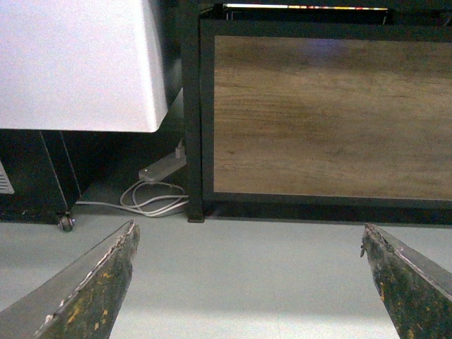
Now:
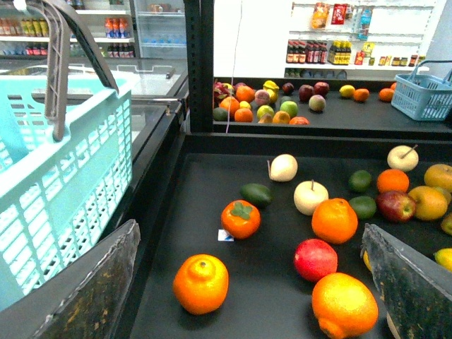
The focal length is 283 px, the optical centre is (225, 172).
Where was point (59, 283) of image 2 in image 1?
on the gripper
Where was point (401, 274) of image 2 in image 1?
on the gripper
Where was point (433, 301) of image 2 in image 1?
on the gripper
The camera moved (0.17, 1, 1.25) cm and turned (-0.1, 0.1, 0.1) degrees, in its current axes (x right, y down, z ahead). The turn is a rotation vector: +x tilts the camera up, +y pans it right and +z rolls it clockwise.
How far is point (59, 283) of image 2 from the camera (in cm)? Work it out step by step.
In image 1: it moves with the camera, so can't triangulate
Estimated depth ≈ 6.8 cm
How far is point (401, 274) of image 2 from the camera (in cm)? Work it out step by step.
In image 1: it moves with the camera, so can't triangulate
Estimated depth ≈ 8.1 cm
